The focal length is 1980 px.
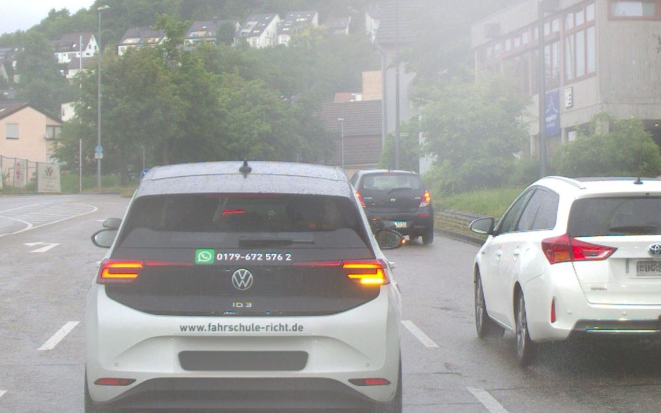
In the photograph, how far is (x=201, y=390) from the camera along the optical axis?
1006cm

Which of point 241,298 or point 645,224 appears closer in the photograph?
point 241,298

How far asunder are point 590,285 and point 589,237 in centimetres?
38

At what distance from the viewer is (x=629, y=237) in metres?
13.8

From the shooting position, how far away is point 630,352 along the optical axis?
45.6 ft

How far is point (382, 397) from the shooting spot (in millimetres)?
9914

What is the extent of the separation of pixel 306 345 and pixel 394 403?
58 centimetres

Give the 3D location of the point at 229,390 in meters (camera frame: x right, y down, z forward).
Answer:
(-0.52, 0.93, 10.05)

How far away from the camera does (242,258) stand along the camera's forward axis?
10.1m

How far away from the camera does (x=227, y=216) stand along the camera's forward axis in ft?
33.4

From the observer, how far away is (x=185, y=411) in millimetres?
10134

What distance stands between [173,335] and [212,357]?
23 cm

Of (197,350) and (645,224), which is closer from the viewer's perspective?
(197,350)

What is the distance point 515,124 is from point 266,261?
4419 cm

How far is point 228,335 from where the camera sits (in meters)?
10.0

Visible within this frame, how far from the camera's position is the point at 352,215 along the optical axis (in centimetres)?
1036

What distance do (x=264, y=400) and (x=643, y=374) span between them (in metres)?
4.90

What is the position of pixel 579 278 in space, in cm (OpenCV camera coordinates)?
(175, 50, 1390)

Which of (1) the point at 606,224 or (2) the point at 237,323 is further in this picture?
(1) the point at 606,224

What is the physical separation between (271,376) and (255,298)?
0.40 m

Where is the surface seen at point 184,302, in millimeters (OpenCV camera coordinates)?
(-743, 488, 10106)
